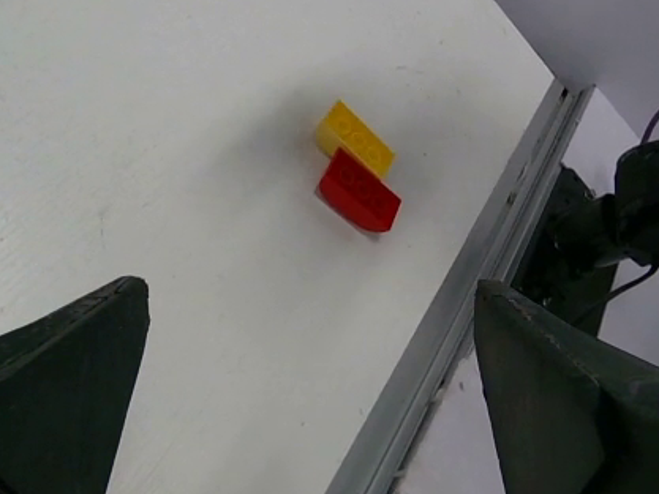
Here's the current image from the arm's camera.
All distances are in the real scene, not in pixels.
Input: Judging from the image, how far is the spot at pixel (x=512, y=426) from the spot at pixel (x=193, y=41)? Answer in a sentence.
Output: A straight line from the spot at pixel (x=512, y=426) to the spot at pixel (x=193, y=41) would be 38.3 centimeters long.
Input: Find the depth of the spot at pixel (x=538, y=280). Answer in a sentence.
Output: From the look of it, the spot at pixel (x=538, y=280) is 55.8 centimeters from the camera.
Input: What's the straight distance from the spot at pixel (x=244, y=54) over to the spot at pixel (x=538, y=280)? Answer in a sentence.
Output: The estimated distance from the spot at pixel (x=538, y=280) to the spot at pixel (x=244, y=54) is 32.1 centimeters.
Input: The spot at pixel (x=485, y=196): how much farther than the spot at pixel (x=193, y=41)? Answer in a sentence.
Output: With the spot at pixel (x=193, y=41) set to zero depth, the spot at pixel (x=485, y=196) sits at 14.2 centimeters.
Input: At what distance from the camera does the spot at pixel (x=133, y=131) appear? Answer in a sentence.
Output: The range from the camera to the spot at pixel (x=133, y=131) is 37.9 centimeters.
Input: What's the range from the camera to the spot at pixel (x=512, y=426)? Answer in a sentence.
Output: The spot at pixel (x=512, y=426) is at a depth of 11.7 centimeters.
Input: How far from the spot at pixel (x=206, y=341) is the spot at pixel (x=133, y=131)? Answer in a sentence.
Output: A string stretched from the spot at pixel (x=133, y=131) to the spot at pixel (x=206, y=341) would measure 13.6 centimeters.
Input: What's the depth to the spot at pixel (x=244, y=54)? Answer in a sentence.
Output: From the viewpoint of this photo, the spot at pixel (x=244, y=54) is 45.4 centimeters away.
